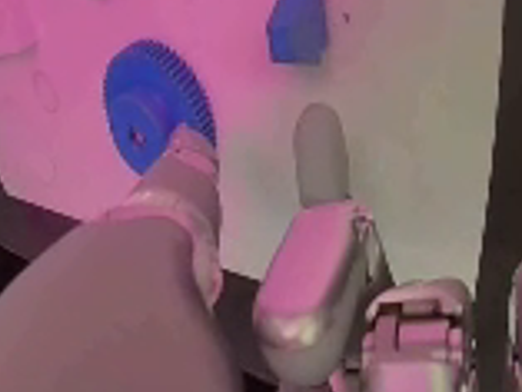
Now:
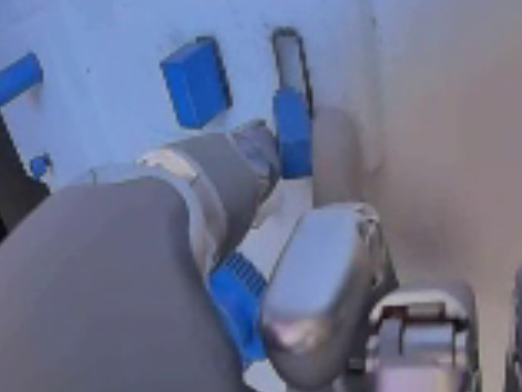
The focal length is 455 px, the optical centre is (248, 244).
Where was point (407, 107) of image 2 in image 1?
out of view
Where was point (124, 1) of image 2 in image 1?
out of view
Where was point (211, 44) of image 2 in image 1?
out of view
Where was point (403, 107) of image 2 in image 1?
out of view
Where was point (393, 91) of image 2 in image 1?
out of view
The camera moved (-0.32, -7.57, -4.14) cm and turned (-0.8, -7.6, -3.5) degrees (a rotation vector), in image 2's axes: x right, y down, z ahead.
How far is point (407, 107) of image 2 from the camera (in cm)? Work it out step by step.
In image 1: out of view, so can't triangulate
Depth by eye ≈ 12.8 cm
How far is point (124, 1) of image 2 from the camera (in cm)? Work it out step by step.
In image 1: out of view, so can't triangulate
Depth by eye ≈ 17.8 cm
